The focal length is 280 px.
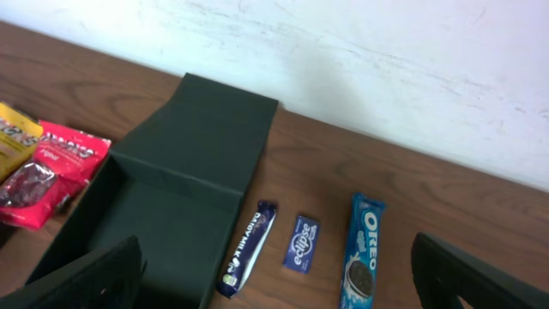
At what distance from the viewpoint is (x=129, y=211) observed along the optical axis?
0.430m

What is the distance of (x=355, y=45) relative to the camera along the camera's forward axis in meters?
0.447

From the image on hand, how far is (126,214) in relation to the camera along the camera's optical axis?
42.7 centimetres

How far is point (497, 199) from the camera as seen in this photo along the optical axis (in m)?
0.534

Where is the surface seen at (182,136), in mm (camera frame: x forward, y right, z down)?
(455, -146, -27)

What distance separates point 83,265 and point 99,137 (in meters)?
0.438

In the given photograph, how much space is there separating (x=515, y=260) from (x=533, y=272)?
0.029m

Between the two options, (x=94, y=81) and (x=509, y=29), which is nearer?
(x=509, y=29)

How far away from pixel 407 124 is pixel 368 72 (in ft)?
0.480

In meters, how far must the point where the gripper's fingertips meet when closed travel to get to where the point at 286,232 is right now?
0.368

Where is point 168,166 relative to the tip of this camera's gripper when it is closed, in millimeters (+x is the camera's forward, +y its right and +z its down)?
(298, -146, -17)

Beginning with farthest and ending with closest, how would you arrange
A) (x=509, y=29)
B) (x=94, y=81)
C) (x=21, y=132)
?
1. (x=94, y=81)
2. (x=21, y=132)
3. (x=509, y=29)

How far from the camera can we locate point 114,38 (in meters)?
0.571

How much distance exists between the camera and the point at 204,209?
44.6cm

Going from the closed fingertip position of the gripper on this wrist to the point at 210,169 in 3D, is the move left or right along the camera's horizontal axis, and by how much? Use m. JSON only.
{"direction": "left", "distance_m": 0.089}

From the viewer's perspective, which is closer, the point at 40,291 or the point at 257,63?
the point at 40,291

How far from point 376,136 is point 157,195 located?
17.60 inches

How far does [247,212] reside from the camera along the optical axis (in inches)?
17.98

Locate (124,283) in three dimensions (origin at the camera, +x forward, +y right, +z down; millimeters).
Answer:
(87, -47, 41)

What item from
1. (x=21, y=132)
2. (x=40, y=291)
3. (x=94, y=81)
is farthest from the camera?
(x=94, y=81)

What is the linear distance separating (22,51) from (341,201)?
684 mm

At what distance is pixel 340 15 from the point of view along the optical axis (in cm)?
41.8

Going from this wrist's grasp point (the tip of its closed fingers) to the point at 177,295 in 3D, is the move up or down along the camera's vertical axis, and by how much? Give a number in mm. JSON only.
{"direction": "down", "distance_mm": 162}

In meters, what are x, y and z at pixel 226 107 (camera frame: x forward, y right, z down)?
(0.547, -0.090, -0.089)

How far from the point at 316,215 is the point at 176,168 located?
0.781 ft

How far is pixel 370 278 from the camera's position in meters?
0.394

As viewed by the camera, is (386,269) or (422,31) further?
(386,269)
